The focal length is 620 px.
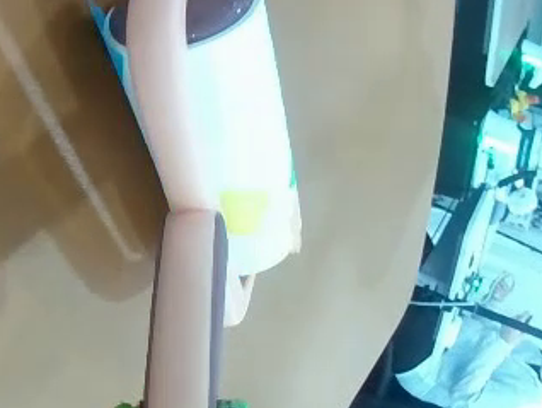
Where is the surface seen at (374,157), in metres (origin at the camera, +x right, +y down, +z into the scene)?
(0.076, -0.034, 0.451)

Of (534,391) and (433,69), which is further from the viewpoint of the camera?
(534,391)

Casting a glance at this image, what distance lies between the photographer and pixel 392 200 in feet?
1.746

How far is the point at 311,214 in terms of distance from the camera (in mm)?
367

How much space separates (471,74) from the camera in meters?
1.582

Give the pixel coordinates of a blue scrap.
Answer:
(99, 24)

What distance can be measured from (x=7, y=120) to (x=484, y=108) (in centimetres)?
156.2

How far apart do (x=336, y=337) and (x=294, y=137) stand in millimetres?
229

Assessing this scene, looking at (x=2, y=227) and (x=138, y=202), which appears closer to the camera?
(x=2, y=227)

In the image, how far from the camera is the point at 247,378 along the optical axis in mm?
348

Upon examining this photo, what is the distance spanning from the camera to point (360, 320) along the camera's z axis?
21.71 inches

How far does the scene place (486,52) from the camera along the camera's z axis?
1.364m

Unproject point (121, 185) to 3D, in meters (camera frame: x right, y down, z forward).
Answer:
(-0.049, -0.007, 0.202)

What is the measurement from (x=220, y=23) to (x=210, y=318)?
0.234ft

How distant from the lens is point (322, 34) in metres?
0.316

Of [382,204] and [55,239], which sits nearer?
[55,239]

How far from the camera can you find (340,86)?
35.5cm

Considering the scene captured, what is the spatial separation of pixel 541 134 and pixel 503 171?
0.485 ft
